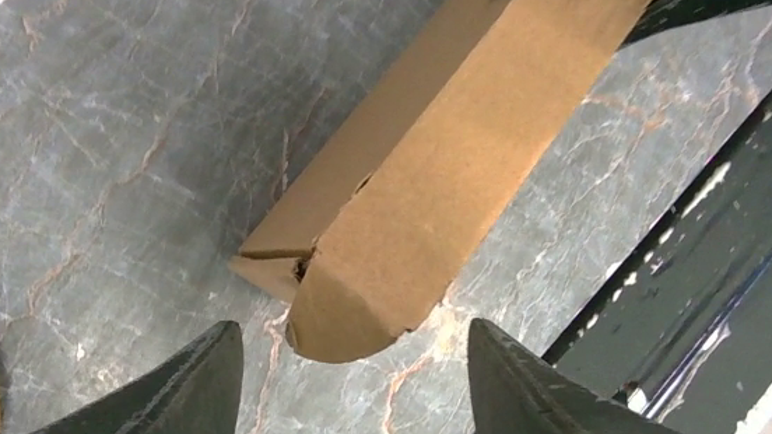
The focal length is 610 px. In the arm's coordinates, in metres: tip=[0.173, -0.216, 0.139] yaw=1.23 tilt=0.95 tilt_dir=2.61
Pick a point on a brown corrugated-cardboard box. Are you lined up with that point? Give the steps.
Brown corrugated-cardboard box: at (361, 245)
Where the gripper would land, going straight down: (352, 330)
Offset right in the picture ≈ 0.000 m
Offset up in the picture ≈ 0.020 m
Picture right, in the arm's axes = (cos(yaw), sin(yaw)) = (cos(1.23), sin(1.23)) = (0.334, 0.942)
Picture up, in the arm's axes = (-sin(yaw), cos(yaw)) = (-0.942, 0.334)
Move = offset right × picture right + offset up × picture up = 0.000 × (0.334, 0.942) + 0.020 × (-0.942, 0.334) = (-0.019, 0.007) m
Target = tip + move = (0.173, -0.216) + (-0.019, 0.007) = (0.154, -0.209) m
Length of the move = √((-0.019)² + 0.007²) = 0.02025 m
Lined up (within 0.02 m)? 0.02025 ≥ 0.02, so no
